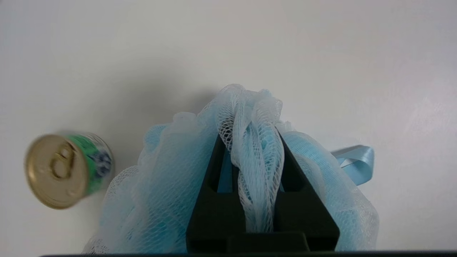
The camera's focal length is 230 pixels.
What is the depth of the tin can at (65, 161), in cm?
20.2
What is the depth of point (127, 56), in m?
0.217
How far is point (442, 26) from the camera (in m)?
0.154
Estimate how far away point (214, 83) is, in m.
0.197
